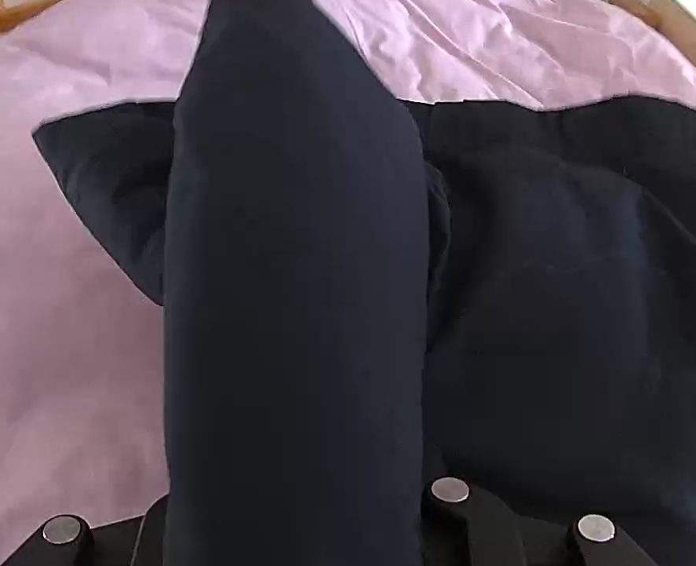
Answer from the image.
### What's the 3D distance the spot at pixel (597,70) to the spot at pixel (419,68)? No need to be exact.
About 0.23 m, straight-line.

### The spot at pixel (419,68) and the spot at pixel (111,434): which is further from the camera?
Farther: the spot at pixel (419,68)

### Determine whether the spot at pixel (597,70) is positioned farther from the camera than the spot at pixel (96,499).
yes

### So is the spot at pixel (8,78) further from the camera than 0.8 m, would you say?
no

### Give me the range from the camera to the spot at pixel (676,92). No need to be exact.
0.45 m, roughly.

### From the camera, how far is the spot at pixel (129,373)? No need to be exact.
That's 0.24 m.

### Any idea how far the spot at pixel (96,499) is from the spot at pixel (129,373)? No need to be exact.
They're about 0.07 m apart.

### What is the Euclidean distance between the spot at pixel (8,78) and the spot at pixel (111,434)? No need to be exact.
Roughly 0.36 m in a straight line.

